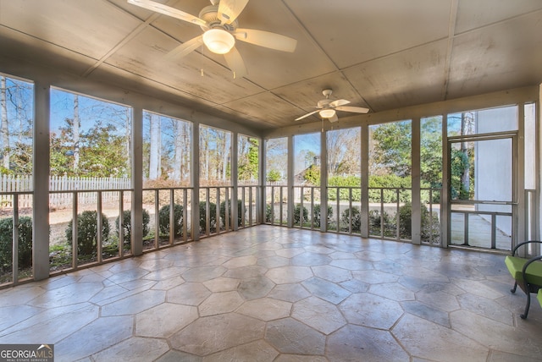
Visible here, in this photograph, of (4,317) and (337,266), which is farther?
(337,266)

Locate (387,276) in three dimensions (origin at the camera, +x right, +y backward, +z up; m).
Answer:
(1.57, -3.08, -1.30)

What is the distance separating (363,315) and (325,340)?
1.87ft

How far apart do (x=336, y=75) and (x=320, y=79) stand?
0.79ft

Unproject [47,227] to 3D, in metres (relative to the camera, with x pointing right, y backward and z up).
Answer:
(-3.03, -3.09, -0.62)

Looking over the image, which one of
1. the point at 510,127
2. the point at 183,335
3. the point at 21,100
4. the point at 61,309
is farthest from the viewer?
the point at 510,127

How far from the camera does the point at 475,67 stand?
10.2 ft

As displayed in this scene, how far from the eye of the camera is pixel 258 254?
13.4 feet

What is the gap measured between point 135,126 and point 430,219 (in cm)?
586

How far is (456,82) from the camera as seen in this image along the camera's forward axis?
3580 millimetres

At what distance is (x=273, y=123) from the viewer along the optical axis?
6129mm

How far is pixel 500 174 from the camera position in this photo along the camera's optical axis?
4.24 metres

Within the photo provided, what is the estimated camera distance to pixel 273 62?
299 centimetres

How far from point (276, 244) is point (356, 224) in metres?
2.33

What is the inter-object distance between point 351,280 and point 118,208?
3.89 meters

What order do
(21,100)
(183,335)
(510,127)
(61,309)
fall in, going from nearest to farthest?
(183,335), (61,309), (21,100), (510,127)

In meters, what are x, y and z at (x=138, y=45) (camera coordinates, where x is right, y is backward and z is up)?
(-1.52, -2.62, 1.56)

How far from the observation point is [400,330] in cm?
199

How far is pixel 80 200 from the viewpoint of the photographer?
3.53 meters

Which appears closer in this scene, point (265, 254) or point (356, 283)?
point (356, 283)

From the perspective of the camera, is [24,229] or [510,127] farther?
[510,127]

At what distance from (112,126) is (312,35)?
138 inches

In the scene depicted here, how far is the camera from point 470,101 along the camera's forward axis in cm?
421
